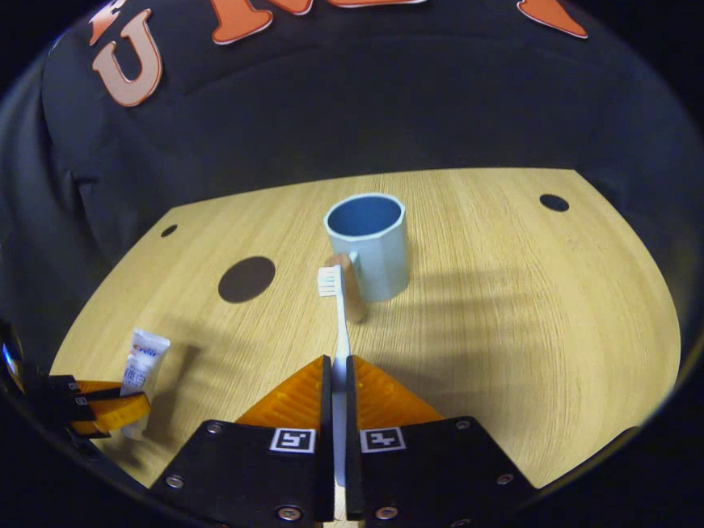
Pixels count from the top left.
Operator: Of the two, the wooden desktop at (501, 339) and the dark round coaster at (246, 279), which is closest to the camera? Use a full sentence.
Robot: From the camera's viewpoint, the closer of the wooden desktop at (501, 339) and the dark round coaster at (246, 279) is the wooden desktop.
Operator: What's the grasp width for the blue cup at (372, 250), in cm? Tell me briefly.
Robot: The blue cup at (372, 250) is roughly 7.1cm across.
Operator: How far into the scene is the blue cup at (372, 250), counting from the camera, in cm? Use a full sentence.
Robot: The distance from the camera to the blue cup at (372, 250) is 23.3cm.
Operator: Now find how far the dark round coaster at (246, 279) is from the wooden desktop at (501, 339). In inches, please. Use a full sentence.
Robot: The distance of the wooden desktop at (501, 339) from the dark round coaster at (246, 279) is about 13.1in.
